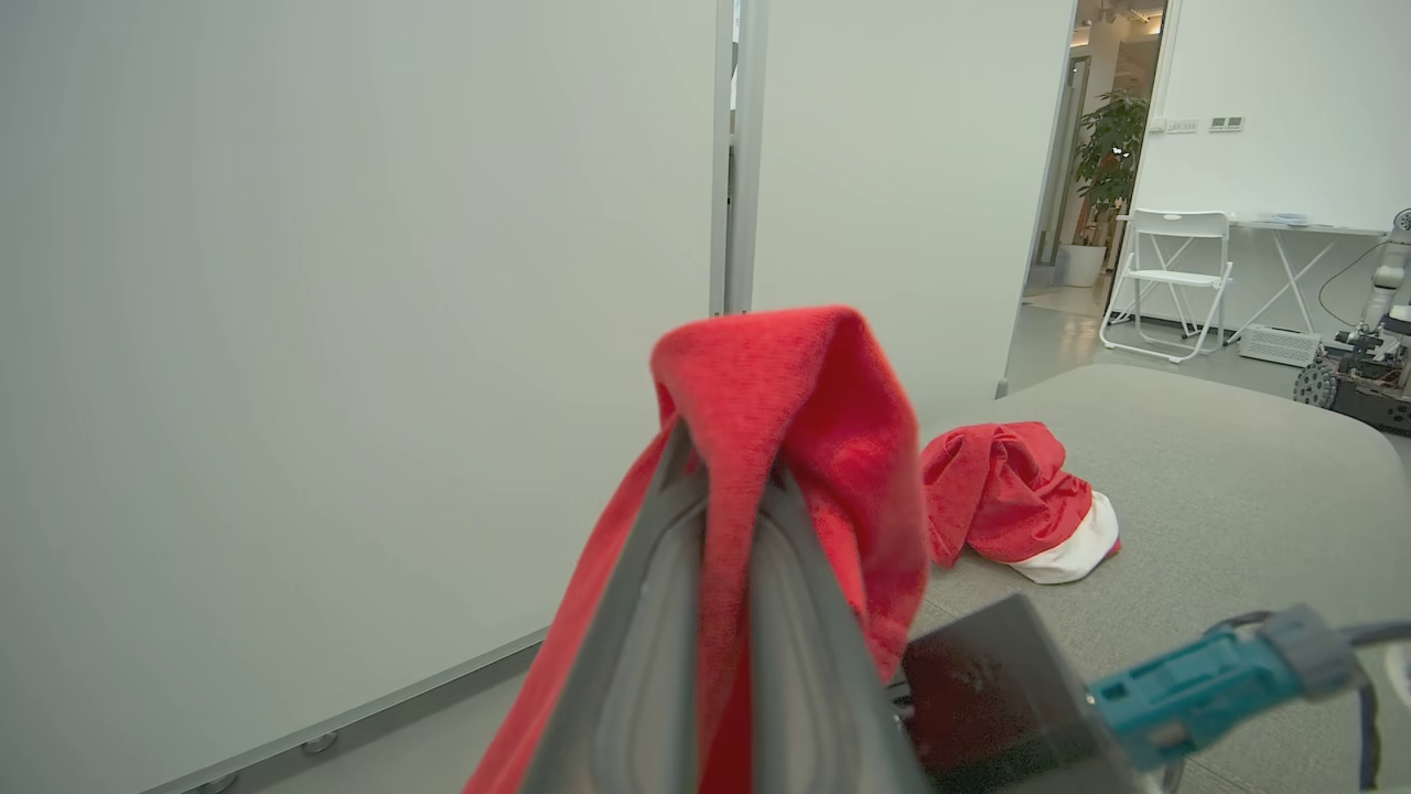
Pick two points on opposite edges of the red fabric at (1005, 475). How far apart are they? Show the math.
Physical size ~ 12.4 cm
Endpoints: (1002, 425), (1012, 562)
Apparent size = sqrt((1012 - 1002)**2 + (562 - 425)**2) = 137 px
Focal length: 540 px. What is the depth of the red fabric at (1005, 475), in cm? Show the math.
Distance = focal length * physical size / apparent size = 540 * 12.4 / 137 = 48.9 cm
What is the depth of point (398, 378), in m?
0.606
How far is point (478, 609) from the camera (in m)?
0.740
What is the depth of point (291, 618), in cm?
61.3
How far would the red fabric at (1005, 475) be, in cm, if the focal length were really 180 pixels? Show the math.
Distance = focal length * physical size / apparent size = 180 * 12.4 / 137 = 16.3 cm
